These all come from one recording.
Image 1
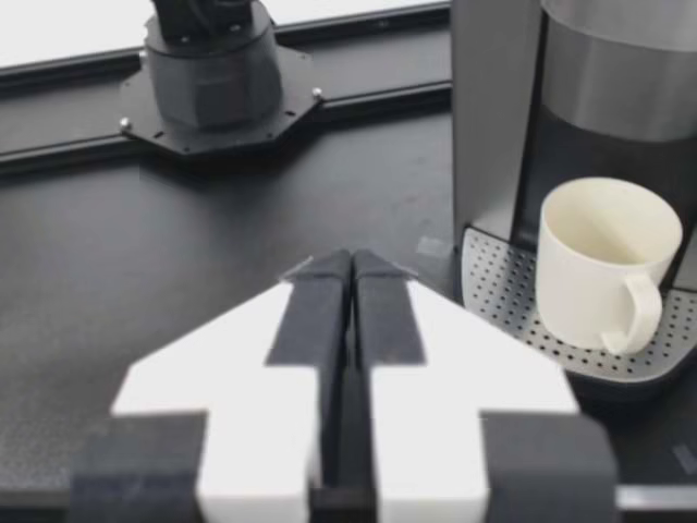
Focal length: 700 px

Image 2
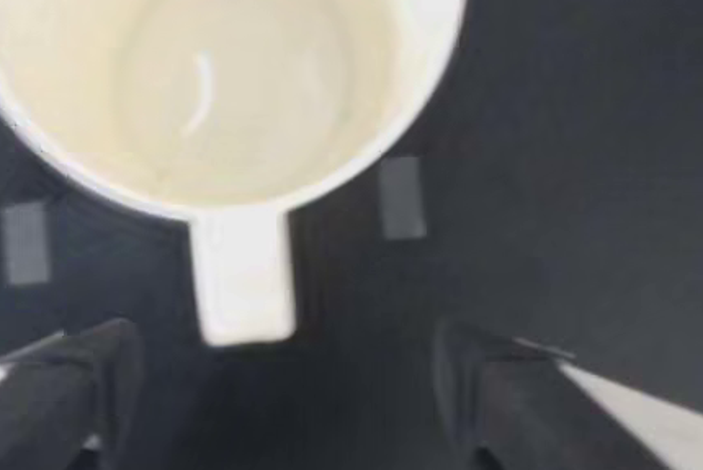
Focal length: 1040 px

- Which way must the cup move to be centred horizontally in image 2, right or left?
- Right.
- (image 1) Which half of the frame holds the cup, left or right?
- Right.
